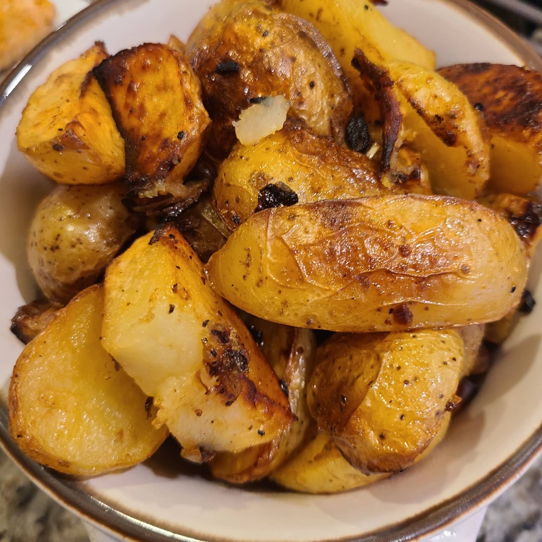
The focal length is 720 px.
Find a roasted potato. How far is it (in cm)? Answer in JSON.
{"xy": [373, 264], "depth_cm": 15.9}
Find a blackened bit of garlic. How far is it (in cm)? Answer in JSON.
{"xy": [276, 197], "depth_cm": 17.4}
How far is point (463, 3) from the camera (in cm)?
22.5
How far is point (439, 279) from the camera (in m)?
0.160
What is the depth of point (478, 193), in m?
0.192
